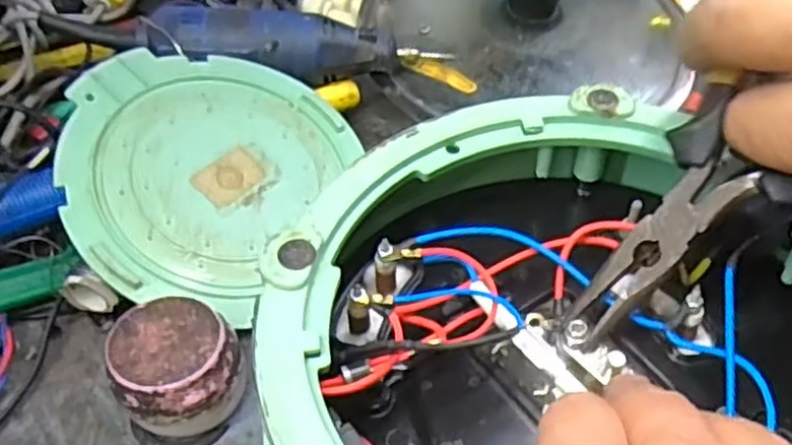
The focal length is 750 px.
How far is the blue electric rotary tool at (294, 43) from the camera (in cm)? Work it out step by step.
Edge pixels: (161, 5), (444, 59)
Real size across the line of sight ≈ 19.0 cm
Size in the image = sqrt((444 - 161)^2 + (59 - 5)^2) = 288 px
Depth = focal length * real size / size in the image = 750 * 19.0 / 288 = 49.5 cm
